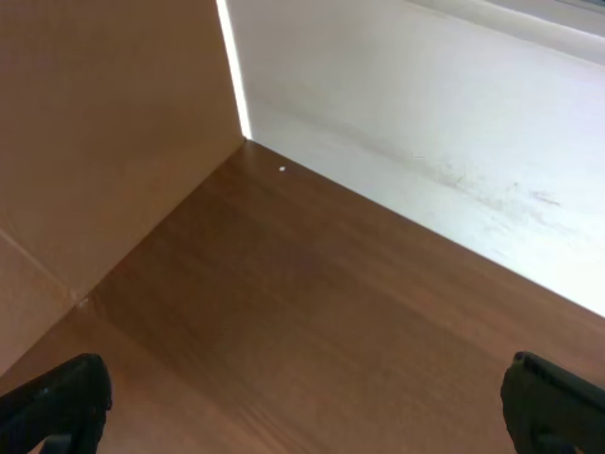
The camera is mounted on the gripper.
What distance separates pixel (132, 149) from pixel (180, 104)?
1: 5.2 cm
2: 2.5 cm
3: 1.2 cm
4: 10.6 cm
4
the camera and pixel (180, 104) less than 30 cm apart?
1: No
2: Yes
1
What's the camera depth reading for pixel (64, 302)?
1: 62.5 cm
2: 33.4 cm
1
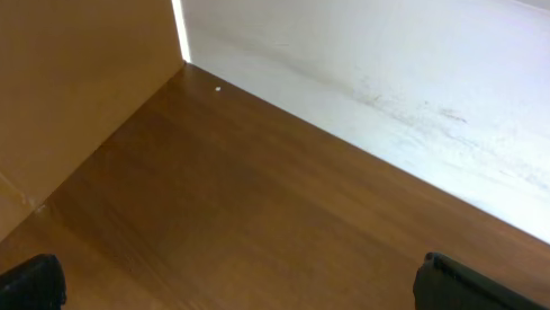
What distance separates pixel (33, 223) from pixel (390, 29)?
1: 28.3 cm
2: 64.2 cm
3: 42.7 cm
2
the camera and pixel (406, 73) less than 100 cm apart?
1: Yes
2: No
1
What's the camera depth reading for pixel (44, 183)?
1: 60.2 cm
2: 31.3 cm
1
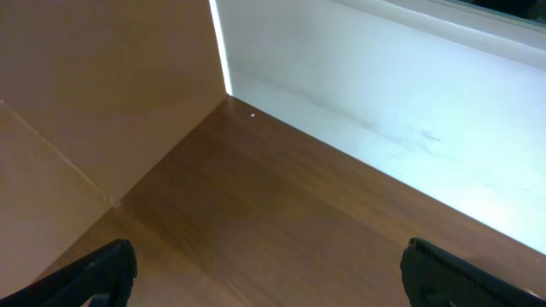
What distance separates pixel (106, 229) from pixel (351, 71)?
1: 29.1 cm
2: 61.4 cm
2
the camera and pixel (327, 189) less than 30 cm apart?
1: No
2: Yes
1
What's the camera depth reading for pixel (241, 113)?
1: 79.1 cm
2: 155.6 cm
1
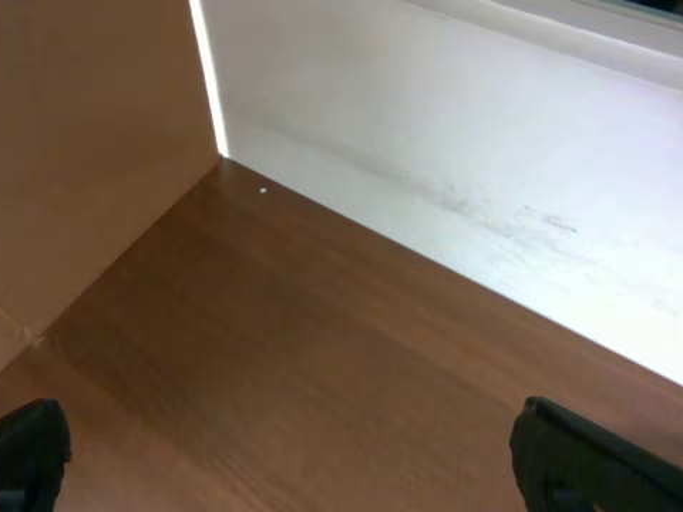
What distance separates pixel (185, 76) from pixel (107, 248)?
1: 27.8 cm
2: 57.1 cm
1
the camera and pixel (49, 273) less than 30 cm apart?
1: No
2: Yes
1
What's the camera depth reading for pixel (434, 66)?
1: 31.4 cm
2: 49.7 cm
2
